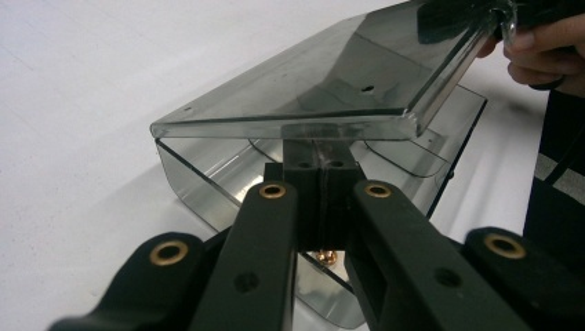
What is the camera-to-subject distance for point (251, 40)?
0.984 ft

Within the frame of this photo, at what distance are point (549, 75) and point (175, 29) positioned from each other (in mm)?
332

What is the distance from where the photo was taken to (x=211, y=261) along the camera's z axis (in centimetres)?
6.7

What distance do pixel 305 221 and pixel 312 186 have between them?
11mm

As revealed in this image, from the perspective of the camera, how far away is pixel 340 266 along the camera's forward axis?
0.160 metres

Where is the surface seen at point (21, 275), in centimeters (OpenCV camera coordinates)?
(-12.3, 5.0, 13.5)

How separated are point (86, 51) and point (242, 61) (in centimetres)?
12.9

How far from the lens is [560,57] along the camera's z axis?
0.220 m

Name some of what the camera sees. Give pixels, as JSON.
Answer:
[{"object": "nut", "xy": [326, 257]}]

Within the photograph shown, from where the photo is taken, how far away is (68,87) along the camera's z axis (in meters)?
0.218

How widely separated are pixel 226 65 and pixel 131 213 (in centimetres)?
15.7

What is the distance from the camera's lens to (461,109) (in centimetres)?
23.0

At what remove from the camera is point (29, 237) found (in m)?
0.146

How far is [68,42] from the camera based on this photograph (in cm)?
25.4

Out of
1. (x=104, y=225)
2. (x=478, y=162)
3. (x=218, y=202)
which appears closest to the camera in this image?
(x=218, y=202)

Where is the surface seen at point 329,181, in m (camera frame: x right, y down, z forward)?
(0.010, 0.004, 0.086)

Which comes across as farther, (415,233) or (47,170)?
(47,170)

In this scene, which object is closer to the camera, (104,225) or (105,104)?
(104,225)
